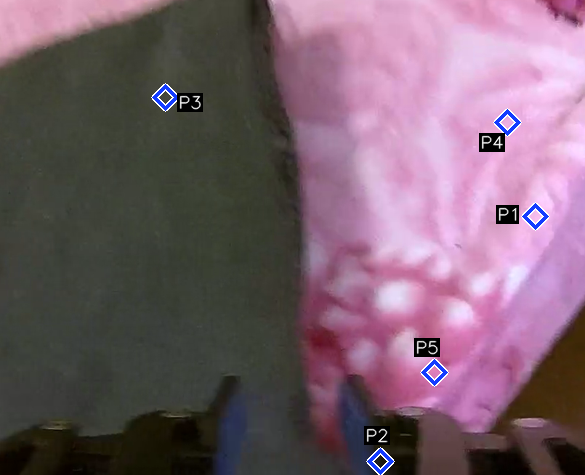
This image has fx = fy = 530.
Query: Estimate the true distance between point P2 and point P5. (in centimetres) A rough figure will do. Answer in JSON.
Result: {"estimate_cm": 14}
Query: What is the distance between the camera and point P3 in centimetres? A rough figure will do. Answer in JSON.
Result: {"estimate_cm": 26}
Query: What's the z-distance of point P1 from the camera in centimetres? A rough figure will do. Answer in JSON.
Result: {"estimate_cm": 23}
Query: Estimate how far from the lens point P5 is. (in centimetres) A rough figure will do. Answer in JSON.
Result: {"estimate_cm": 22}
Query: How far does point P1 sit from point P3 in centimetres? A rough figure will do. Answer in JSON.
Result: {"estimate_cm": 19}
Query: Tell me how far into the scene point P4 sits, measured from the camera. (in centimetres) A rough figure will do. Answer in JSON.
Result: {"estimate_cm": 24}
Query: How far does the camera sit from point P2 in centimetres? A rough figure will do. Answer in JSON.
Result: {"estimate_cm": 9}
